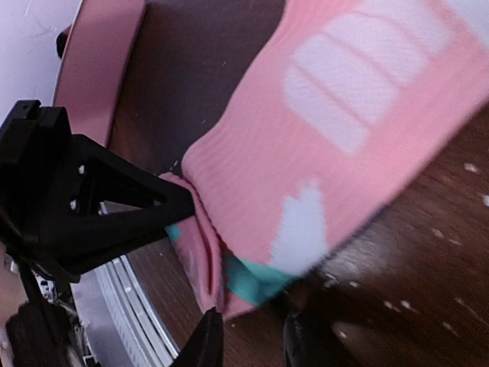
hmm, the pink sock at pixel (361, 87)... left of my hand or right?
Answer:
Right.
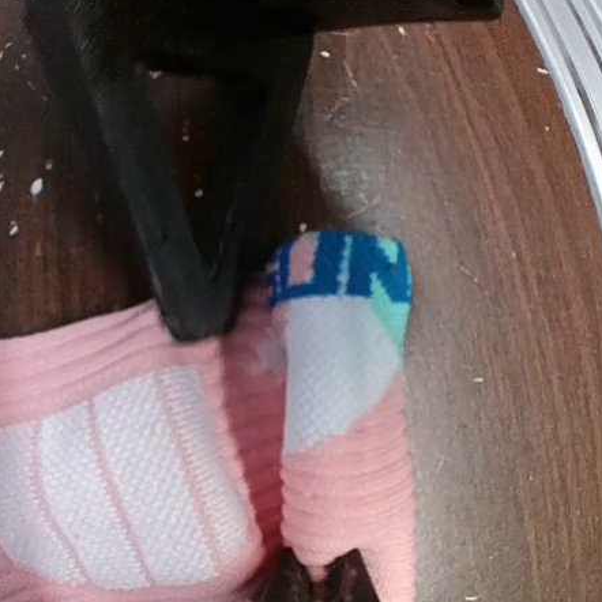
hmm, the sock at pixel (74, 481)... left of my hand or right?
Answer:
Left.
